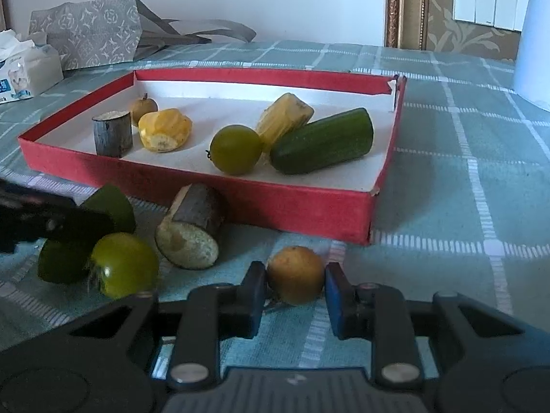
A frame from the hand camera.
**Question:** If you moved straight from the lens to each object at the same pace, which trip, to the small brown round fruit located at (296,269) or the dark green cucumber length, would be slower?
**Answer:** the dark green cucumber length

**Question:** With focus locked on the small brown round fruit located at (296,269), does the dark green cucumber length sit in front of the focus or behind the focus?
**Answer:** behind the focus

